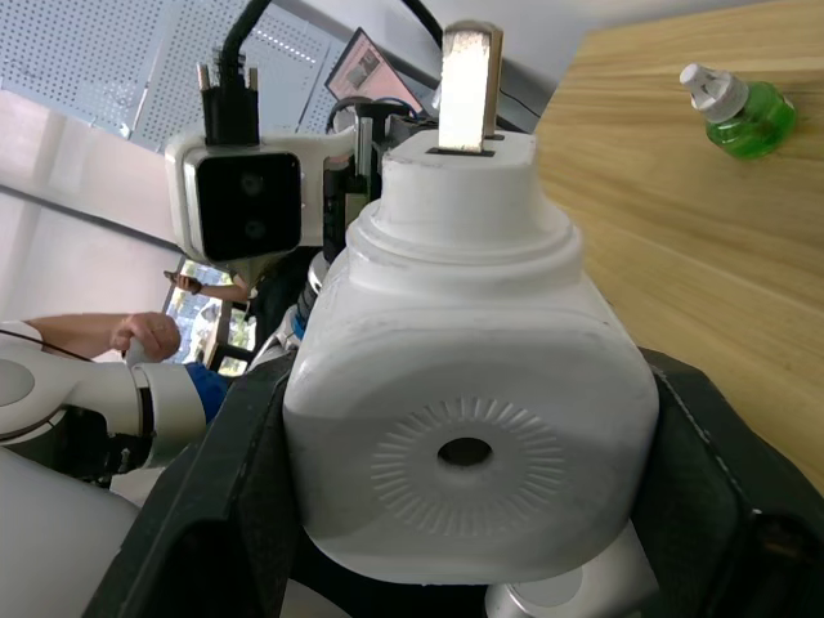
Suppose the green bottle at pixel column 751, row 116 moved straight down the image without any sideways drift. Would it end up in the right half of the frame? yes
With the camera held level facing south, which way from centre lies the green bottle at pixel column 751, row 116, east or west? west
